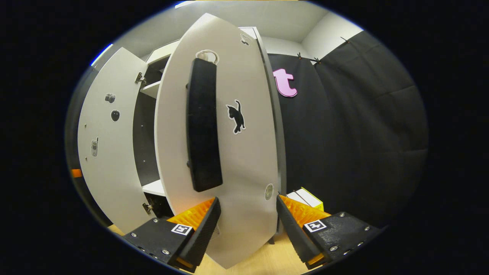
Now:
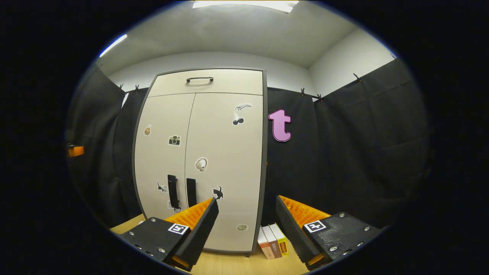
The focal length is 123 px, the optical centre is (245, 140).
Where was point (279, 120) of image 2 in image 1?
[281, 77]
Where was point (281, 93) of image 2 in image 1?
[279, 57]
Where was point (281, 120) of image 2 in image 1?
[284, 77]
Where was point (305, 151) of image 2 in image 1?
[317, 107]
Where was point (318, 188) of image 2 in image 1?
[339, 148]
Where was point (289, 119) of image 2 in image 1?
[291, 76]
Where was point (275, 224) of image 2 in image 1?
[302, 190]
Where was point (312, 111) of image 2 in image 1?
[313, 71]
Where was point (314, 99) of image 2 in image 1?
[312, 62]
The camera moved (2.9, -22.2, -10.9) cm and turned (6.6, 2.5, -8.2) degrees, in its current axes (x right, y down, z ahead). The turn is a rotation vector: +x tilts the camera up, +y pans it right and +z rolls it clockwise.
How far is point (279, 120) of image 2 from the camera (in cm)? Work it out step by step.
Match in image 1: (281, 77)
Lens distortion: too large to triangulate
Depth by eye ≈ 98.0 cm
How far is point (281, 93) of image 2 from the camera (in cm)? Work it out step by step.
Match in image 1: (279, 57)
Lens distortion: too large to triangulate
Depth by eye ≈ 112.0 cm
